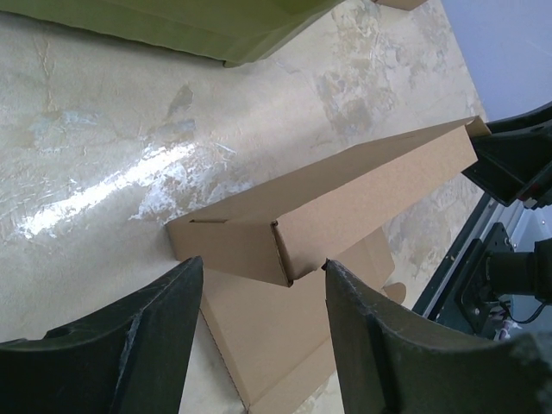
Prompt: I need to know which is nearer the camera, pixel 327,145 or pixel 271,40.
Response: pixel 271,40

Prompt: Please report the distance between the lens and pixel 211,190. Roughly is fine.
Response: 0.28 metres

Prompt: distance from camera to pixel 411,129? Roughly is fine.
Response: 0.46 metres

